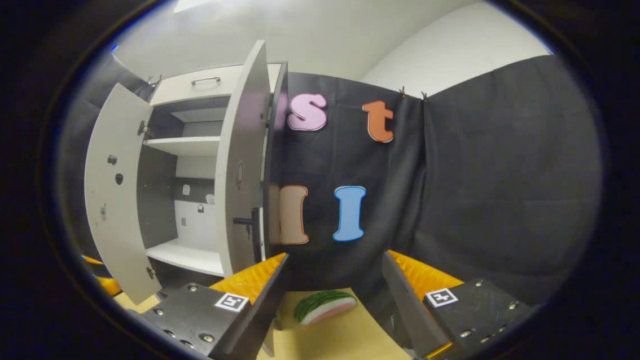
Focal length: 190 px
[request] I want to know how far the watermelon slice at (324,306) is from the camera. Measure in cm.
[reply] 60.8 centimeters
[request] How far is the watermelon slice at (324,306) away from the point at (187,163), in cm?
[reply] 95.0 centimeters
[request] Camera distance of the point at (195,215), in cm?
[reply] 68.4 centimeters
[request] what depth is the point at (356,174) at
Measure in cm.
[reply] 86.1 centimeters
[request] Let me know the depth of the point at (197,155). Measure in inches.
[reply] 26.5 inches
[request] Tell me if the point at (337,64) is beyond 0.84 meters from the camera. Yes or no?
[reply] yes
